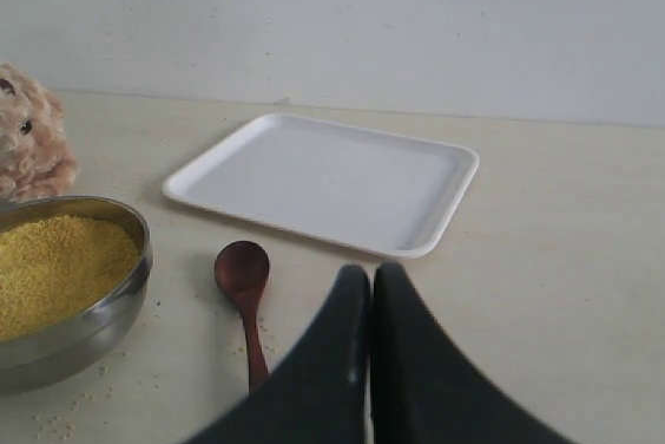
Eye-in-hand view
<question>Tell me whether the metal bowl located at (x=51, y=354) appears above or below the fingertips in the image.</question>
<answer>below</answer>
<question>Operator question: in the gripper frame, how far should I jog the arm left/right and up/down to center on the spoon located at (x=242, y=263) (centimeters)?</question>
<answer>left by 9.4 cm, then down by 15.6 cm</answer>
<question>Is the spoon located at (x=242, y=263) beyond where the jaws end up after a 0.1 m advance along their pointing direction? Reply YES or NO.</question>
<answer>YES</answer>
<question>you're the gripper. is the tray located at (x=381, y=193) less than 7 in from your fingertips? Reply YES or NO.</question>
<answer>NO</answer>
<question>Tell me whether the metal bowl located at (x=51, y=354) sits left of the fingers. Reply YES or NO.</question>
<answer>YES</answer>
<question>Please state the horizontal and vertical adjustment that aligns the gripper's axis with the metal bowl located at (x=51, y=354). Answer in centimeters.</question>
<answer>left by 17.0 cm, then down by 13.8 cm</answer>
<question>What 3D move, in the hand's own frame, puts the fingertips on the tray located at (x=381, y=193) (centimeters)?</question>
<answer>right by 1.1 cm, then down by 15.0 cm, then forward by 38.3 cm</answer>
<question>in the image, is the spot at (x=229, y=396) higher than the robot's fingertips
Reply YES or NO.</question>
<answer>NO</answer>
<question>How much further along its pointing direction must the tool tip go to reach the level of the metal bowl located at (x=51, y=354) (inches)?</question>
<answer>6.1 in</answer>
